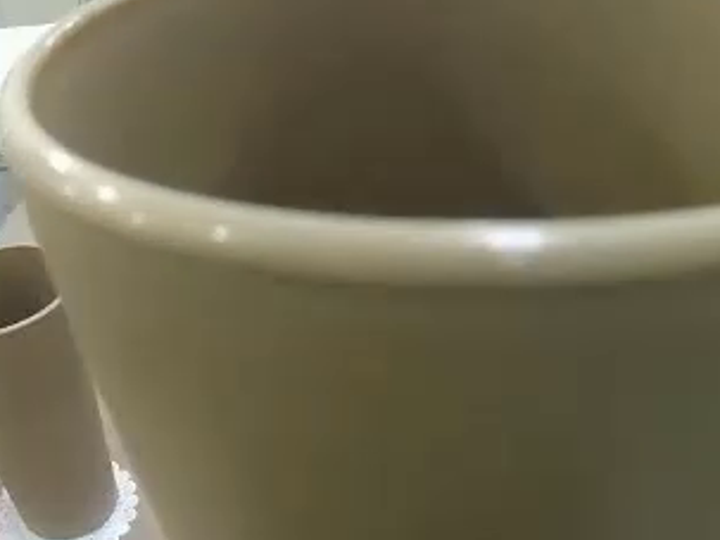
Estimate how far from the lens pixel column 186, row 143 is. Tell me briefly.
Answer:
9.3 cm.
If I'm looking through this camera, how far away is pixel column 117, row 479? Tell me briefly.
Answer:
Close to 52.3 cm.
Check the photo: how much farther is pixel column 716, row 58 than pixel column 331, row 531? Tell me briefly.
Answer:
Around 2.9 cm, I think.
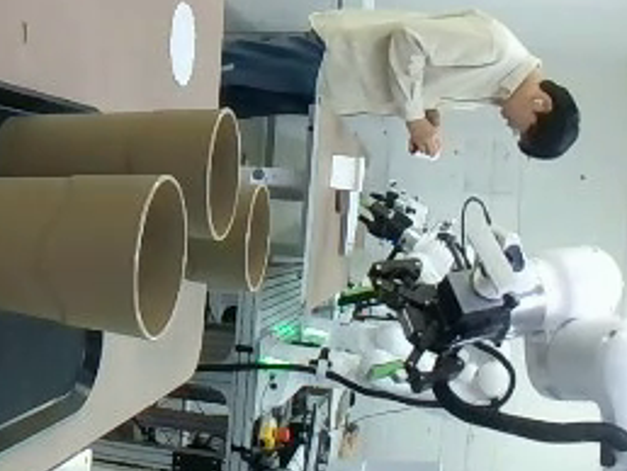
Estimate how far from the lens the cups at pixel column 49, row 268 is. Tell me briefly.
Answer:
42.0 cm.
If I'm looking through this camera, how far away is pixel column 113, row 139? Tell me briefly.
Answer:
Close to 54.3 cm.
Check the photo: how much farther is pixel column 591, row 180 than pixel column 263, row 430? Tell me briefly.
Answer:
Around 190.8 cm, I think.
